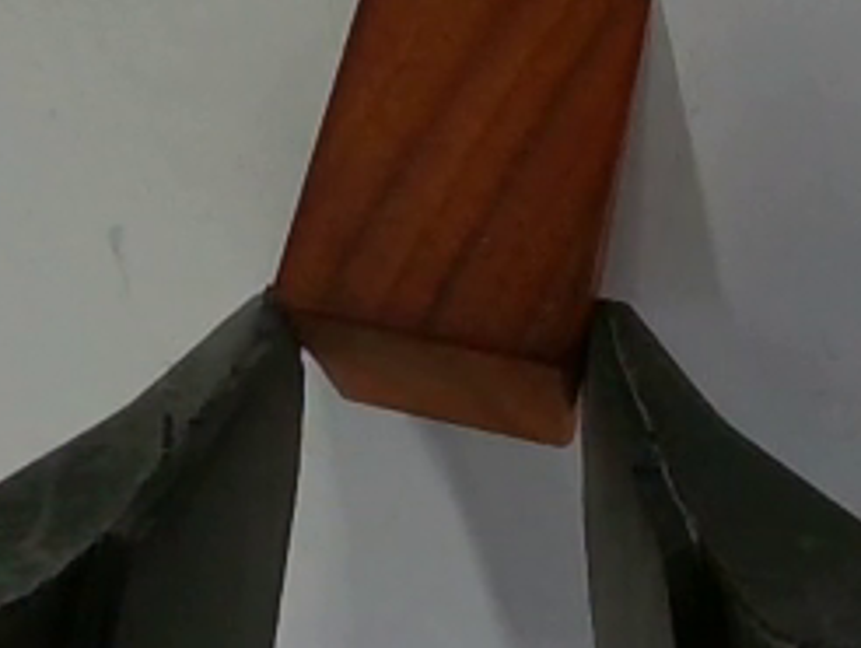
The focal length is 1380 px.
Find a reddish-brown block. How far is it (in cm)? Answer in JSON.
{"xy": [449, 232], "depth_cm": 13.5}
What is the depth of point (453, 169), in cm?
13.7
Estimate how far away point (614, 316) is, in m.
0.135
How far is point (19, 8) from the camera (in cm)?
15.7
